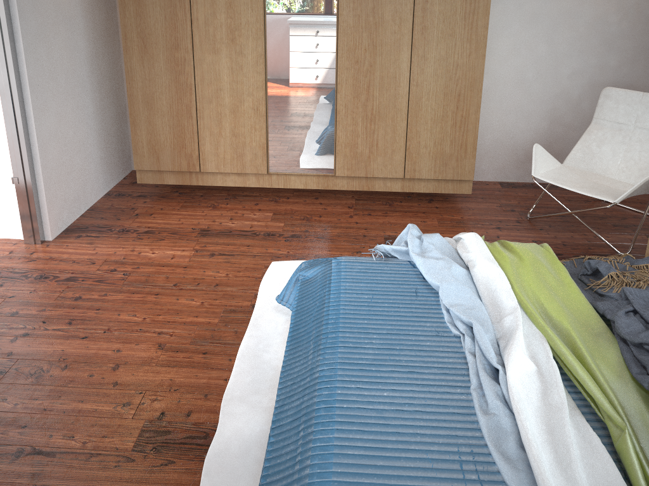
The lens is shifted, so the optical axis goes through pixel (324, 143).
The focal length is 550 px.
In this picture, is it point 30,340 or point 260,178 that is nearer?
point 30,340

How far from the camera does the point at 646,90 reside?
12.7ft

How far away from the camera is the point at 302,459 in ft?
4.68

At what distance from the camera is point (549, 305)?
6.30 ft

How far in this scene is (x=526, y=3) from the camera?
12.3 feet

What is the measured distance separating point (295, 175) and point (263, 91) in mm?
594

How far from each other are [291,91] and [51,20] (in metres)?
1.41

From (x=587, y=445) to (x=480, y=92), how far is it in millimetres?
2235

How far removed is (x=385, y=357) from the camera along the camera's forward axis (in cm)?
177

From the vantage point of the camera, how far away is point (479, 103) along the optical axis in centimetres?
336

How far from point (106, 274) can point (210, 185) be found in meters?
1.26

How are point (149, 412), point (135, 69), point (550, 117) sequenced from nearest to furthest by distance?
point (149, 412)
point (135, 69)
point (550, 117)

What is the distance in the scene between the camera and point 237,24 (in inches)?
130

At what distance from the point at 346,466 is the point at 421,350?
0.51 meters

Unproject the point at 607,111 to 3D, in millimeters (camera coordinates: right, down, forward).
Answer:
(1804, -199, 3525)

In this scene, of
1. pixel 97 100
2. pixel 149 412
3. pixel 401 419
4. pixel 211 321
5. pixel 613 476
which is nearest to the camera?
pixel 613 476

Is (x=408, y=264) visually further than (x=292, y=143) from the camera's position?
No

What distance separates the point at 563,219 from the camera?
3.49m

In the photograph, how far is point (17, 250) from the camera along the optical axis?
303 centimetres

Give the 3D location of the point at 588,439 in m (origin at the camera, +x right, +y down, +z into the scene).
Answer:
(0.67, 0.76, 1.41)

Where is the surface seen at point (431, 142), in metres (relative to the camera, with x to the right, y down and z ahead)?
(0.67, 0.00, 3.45)

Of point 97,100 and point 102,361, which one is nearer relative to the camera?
point 102,361

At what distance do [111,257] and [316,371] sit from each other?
5.51 feet
